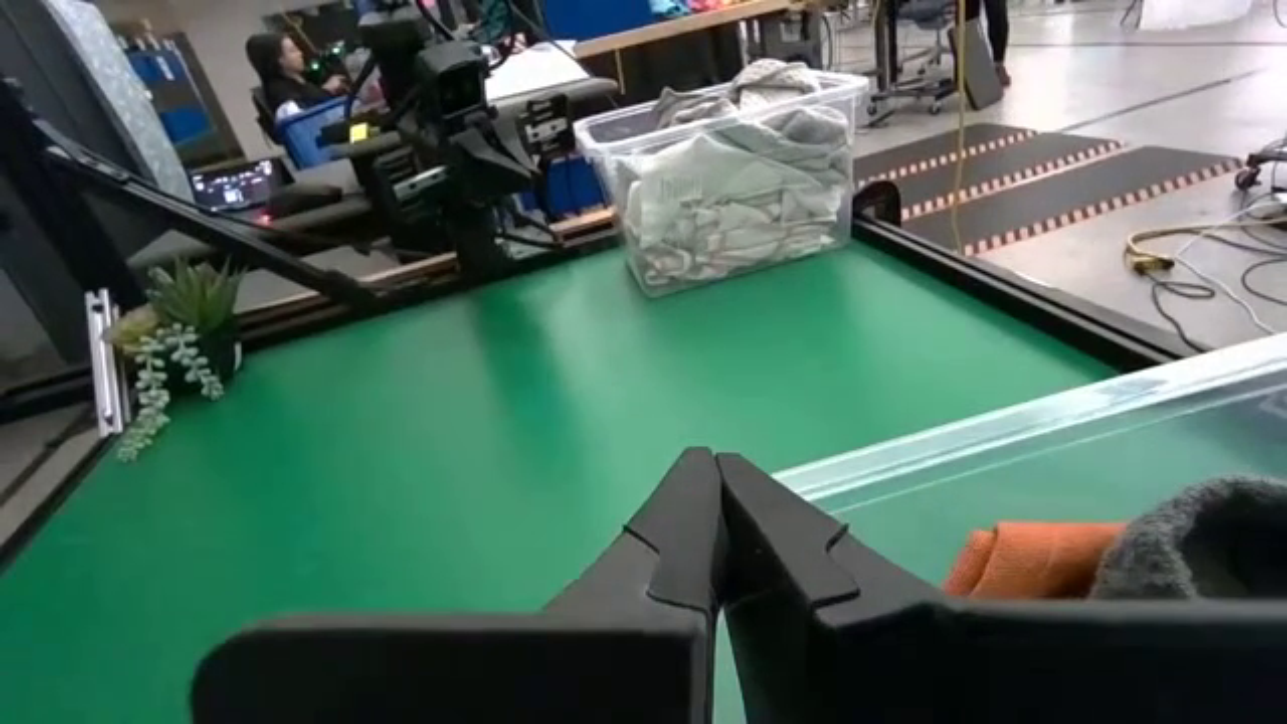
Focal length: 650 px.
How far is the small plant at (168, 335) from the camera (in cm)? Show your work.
Real span ≈ 17.5 cm
Endpoints: (152, 444), (180, 265)
Span in the image = √((180 − 152)² + (444 − 265)²) = 181 px
Depth = focal length × real span ÷ span in the image = 650 × 17.5 ÷ 181 = 62.8 cm
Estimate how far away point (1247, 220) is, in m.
2.373
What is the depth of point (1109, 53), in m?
4.891
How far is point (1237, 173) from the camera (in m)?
2.725
